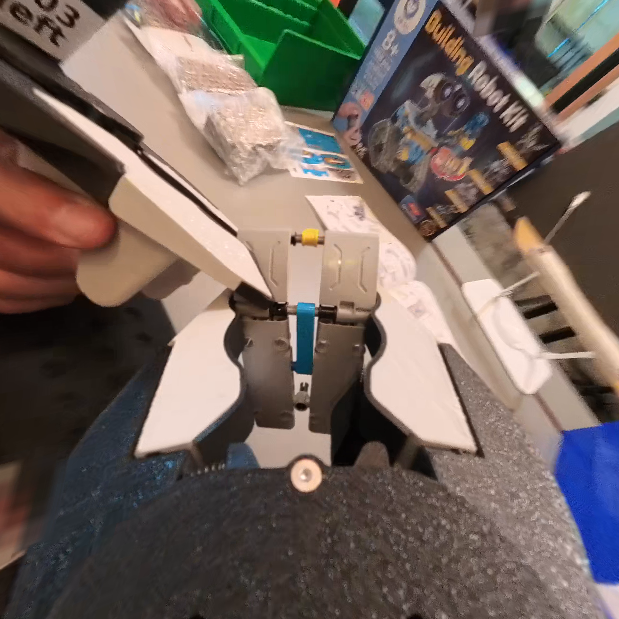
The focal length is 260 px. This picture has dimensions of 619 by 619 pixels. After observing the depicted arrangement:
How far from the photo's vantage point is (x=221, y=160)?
33.3 cm

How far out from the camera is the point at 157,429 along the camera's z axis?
0.06 metres

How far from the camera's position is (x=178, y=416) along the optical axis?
6.7 centimetres

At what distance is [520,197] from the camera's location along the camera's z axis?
42.0 centimetres

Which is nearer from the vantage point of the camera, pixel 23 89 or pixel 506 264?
pixel 23 89

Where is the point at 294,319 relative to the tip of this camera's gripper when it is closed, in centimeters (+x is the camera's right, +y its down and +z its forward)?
(-1.4, 2.5, 11.6)

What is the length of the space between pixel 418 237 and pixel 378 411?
1.695 ft

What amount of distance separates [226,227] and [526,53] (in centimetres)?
294.9

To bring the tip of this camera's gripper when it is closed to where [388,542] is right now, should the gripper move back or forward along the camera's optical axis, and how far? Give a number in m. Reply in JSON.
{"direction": "back", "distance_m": 0.109}

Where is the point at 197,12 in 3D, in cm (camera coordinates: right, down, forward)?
(-19.0, -50.2, 43.9)

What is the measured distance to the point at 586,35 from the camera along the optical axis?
3262 millimetres

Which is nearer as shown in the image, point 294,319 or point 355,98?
point 294,319

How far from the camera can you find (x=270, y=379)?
12.4 cm

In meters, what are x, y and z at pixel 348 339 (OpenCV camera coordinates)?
(0.017, 0.013, 0.116)

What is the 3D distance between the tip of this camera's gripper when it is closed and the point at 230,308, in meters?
0.06

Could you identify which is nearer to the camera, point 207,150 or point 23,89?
point 23,89

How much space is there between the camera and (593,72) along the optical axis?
0.98 m

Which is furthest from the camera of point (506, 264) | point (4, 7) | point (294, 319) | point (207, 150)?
point (506, 264)

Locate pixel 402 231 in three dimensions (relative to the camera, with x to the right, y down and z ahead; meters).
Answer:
(0.174, -0.147, 0.488)

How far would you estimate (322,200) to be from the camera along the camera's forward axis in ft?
1.32

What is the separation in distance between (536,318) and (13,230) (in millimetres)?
3275

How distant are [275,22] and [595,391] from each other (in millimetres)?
2887

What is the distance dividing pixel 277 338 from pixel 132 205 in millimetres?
72

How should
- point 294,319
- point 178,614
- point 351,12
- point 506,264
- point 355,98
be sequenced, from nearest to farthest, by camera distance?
point 178,614, point 294,319, point 355,98, point 351,12, point 506,264

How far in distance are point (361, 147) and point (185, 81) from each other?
1.065 ft

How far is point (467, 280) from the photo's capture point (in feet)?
1.77

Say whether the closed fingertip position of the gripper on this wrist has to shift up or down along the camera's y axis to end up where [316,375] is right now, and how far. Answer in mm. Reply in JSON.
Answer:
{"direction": "down", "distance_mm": 46}
